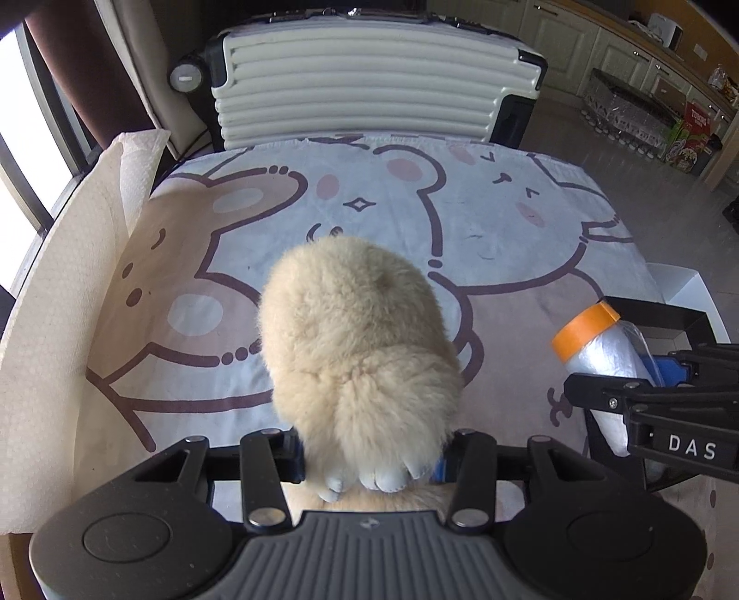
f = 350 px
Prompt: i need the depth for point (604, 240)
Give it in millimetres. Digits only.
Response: 389

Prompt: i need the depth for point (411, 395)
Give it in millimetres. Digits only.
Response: 106

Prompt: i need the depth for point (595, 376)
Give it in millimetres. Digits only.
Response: 150

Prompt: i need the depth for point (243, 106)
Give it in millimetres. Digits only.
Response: 382

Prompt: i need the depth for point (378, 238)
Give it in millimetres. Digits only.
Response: 356

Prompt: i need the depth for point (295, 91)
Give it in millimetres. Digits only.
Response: 376

